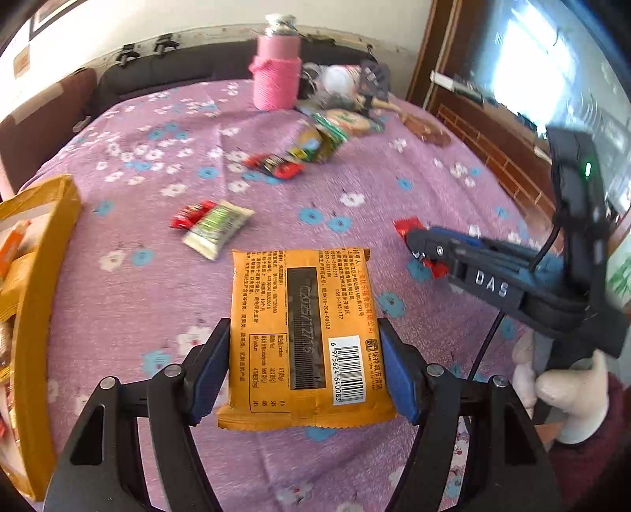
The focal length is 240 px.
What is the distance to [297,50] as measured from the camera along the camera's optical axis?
298 mm

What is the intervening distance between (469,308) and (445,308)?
29 millimetres

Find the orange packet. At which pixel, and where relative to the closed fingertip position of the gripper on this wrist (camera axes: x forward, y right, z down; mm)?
(302,339), offset (-33, 0, -1)

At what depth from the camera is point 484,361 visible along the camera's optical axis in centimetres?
14.4

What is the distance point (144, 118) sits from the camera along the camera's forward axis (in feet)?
1.157

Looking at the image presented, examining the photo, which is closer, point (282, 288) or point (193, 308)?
point (282, 288)

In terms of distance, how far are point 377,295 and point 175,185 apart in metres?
0.225

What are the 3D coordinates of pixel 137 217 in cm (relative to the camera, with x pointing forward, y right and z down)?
(19.4, -16.0, -4.0)

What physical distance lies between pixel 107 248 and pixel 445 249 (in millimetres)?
270

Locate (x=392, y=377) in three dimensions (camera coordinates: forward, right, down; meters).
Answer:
(0.080, 0.034, 0.045)

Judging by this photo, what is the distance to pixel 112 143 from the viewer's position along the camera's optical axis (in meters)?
0.243

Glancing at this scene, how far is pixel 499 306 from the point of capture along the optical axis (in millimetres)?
86

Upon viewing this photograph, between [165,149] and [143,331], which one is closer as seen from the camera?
[143,331]

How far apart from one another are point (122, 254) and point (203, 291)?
0.292 ft

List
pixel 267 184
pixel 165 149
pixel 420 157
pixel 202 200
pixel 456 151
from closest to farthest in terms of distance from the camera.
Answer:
pixel 202 200
pixel 267 184
pixel 165 149
pixel 420 157
pixel 456 151

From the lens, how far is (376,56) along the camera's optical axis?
1.190 meters

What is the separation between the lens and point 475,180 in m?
0.308

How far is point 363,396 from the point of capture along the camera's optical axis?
8.3cm
